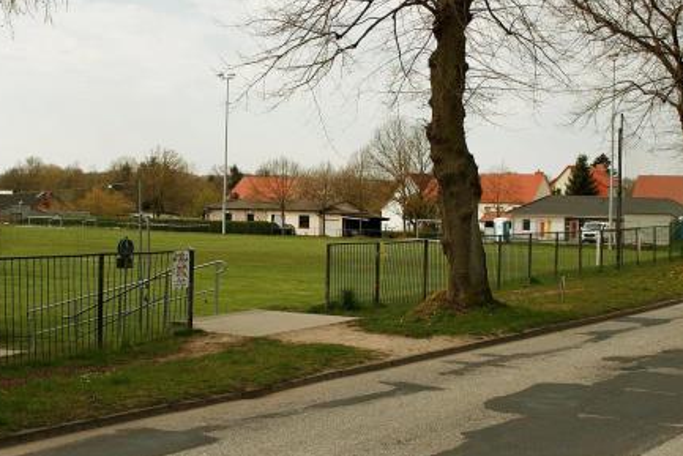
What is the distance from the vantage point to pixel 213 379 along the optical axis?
1038cm

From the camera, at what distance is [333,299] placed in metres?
19.5

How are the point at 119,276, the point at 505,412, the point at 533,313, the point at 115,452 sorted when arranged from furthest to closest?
1. the point at 119,276
2. the point at 533,313
3. the point at 505,412
4. the point at 115,452

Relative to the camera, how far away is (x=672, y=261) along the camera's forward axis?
37.1 meters

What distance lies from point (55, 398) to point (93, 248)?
1616 inches

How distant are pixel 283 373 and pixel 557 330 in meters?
6.81

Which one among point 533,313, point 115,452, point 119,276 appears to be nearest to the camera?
point 115,452

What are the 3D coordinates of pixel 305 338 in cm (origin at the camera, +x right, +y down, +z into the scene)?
(-54, 165, 1403)

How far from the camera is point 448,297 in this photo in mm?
16628

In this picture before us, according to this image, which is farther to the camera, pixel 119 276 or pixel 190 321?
pixel 119 276

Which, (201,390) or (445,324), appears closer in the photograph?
(201,390)

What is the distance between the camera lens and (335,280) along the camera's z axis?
25.5m

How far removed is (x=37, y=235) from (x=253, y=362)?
57.4m

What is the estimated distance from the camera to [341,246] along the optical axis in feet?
71.5

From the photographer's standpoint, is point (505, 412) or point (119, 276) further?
point (119, 276)

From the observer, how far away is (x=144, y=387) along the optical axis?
9.71 m

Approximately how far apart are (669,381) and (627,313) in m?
8.44

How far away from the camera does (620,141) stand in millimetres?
33753

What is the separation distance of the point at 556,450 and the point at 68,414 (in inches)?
167

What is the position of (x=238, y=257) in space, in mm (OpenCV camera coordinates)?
(-4995, 1457, 45501)

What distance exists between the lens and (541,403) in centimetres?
961

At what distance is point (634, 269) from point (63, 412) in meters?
26.6

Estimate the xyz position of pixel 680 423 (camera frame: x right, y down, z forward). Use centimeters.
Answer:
(308, 178, 862)
